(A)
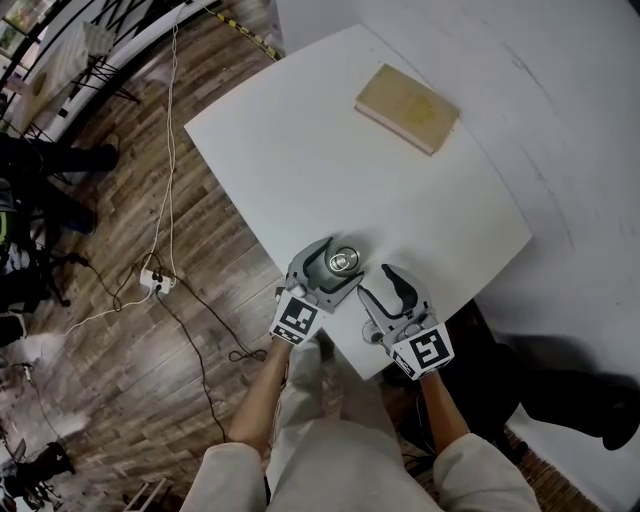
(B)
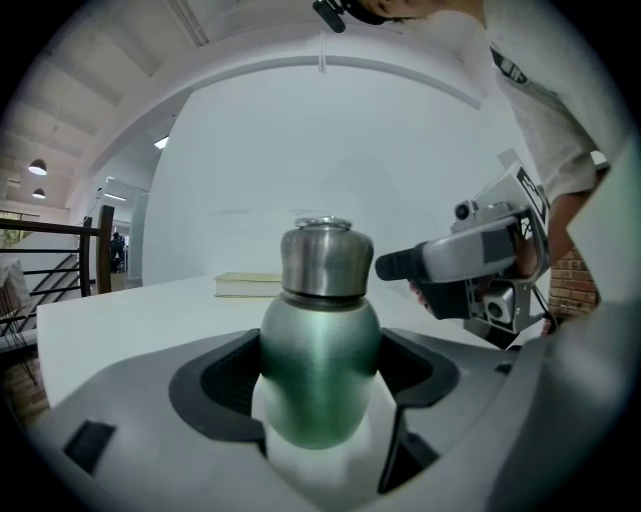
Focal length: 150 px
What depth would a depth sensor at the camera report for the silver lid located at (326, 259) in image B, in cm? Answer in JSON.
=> {"result_cm": 7.5}
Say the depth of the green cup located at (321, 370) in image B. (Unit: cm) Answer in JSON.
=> {"result_cm": 6.6}
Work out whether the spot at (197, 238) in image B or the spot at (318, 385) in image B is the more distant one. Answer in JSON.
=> {"result": "spot at (197, 238) in image B"}
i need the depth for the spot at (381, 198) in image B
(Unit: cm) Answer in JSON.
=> {"result_cm": 57.9}
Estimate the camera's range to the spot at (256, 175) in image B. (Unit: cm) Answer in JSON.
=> {"result_cm": 58.9}
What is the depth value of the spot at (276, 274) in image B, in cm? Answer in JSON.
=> {"result_cm": 53.2}
